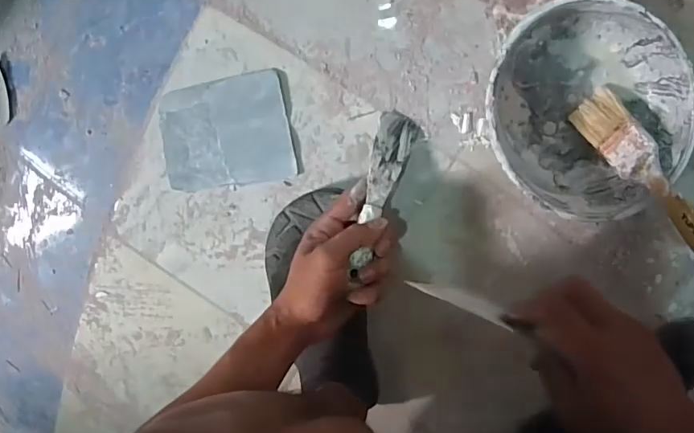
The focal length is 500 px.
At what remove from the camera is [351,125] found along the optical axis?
1.584 feet

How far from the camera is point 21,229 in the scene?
594mm

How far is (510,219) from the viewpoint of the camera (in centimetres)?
48.6

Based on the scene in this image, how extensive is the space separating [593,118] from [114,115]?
0.51m

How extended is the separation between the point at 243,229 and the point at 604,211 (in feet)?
1.22

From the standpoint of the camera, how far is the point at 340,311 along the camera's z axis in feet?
1.43

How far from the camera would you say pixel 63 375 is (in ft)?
2.23

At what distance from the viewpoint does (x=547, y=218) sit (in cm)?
47.7

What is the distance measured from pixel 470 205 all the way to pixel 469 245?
0.144 ft

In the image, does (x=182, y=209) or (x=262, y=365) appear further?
(x=182, y=209)

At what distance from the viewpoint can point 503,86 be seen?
0.43 meters

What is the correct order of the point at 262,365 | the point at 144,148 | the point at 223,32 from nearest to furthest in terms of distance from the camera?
the point at 262,365 → the point at 223,32 → the point at 144,148

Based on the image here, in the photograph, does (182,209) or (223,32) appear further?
(182,209)

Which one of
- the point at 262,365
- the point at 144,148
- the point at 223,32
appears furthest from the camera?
the point at 144,148

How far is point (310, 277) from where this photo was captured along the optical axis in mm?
418

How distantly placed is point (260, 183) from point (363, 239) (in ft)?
0.47

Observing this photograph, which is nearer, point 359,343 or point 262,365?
point 262,365

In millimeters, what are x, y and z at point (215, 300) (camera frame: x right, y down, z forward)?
(-160, 99, 577)

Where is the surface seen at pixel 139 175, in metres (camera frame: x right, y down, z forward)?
(-0.241, -0.050, 0.539)

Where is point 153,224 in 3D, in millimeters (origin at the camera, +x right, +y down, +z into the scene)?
(-229, 7, 555)

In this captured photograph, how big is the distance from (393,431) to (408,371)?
88 millimetres

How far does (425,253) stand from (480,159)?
0.12m

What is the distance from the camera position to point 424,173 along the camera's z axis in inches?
19.01
